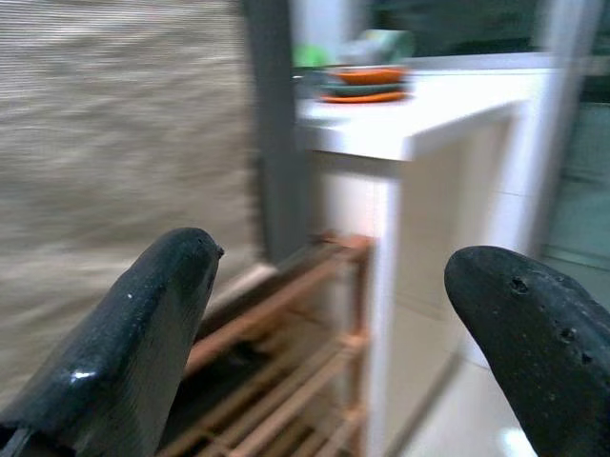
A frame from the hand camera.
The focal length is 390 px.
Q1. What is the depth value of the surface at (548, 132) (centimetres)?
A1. 82.9

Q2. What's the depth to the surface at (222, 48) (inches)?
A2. 12.7

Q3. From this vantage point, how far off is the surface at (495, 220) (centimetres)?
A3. 91.0

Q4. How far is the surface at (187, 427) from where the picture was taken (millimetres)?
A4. 464

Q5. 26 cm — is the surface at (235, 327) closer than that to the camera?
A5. no

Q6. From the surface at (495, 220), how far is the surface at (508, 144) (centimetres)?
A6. 18.1

